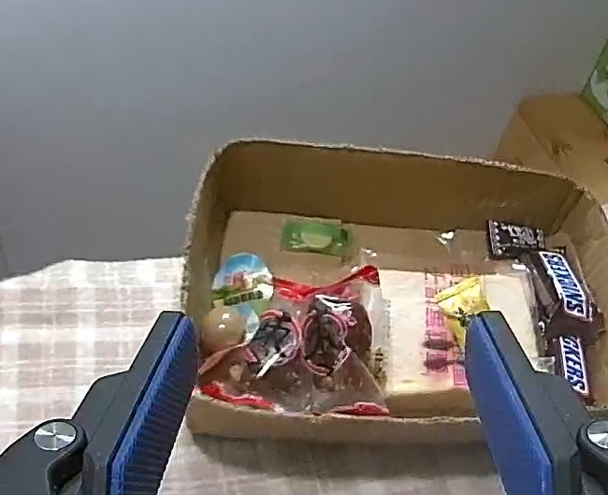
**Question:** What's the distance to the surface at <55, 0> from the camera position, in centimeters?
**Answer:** 59.8

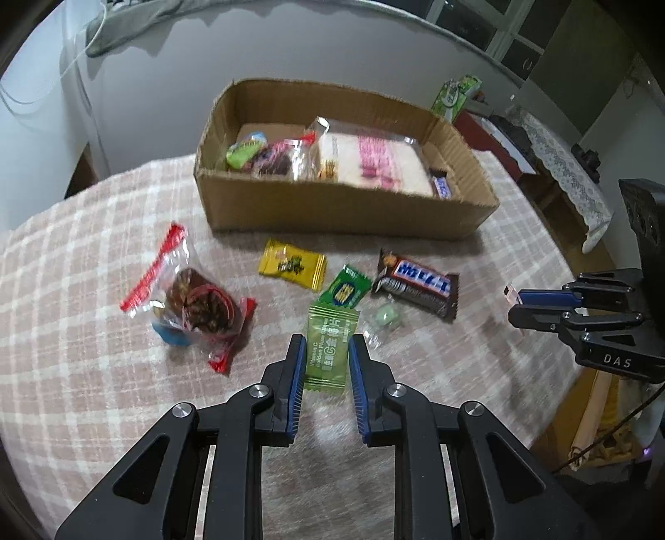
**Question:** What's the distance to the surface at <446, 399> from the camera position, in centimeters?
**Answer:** 16.6

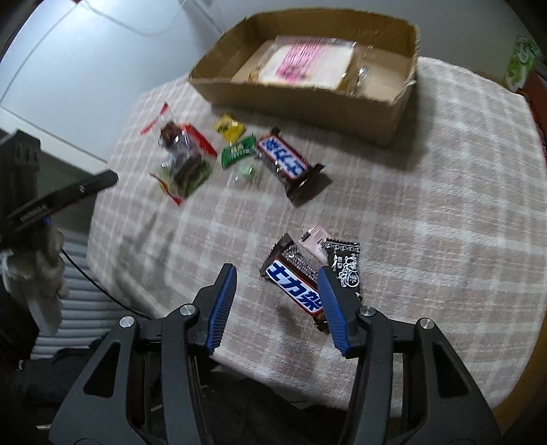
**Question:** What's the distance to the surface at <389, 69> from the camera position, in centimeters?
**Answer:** 17.7

